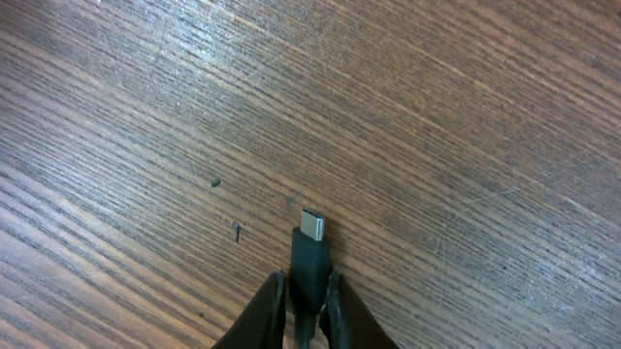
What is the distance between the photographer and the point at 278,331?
82mm

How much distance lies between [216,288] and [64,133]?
6.8cm

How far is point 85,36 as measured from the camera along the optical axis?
0.092 metres

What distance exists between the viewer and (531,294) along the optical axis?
9.2 centimetres

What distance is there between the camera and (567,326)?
0.093 meters

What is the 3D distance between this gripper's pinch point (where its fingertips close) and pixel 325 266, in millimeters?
10

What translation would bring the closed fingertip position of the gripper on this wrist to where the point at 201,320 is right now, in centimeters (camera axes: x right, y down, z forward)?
(-3.5, 1.4, 0.8)

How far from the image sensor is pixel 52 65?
9.4cm

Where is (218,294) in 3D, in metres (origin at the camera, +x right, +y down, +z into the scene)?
(-0.029, 0.039, 0.101)

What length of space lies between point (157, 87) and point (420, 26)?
0.076m

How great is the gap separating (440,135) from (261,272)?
0.220ft

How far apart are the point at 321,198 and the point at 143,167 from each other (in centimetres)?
5.6

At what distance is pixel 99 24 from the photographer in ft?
0.298

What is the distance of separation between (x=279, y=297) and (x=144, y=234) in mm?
50

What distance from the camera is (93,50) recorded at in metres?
0.092

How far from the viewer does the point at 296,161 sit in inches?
3.62

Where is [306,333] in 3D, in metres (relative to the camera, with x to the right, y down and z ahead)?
(0.000, 0.049, 0.096)

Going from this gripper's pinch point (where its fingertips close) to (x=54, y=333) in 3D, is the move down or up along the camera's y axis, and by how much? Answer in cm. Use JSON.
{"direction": "down", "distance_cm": 2.1}

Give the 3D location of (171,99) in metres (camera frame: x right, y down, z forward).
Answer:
(-0.040, -0.022, 0.092)

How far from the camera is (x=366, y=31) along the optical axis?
0.279ft

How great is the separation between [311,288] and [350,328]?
3.1cm

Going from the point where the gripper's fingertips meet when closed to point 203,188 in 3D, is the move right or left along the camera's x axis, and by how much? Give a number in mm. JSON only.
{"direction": "left", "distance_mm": 32}
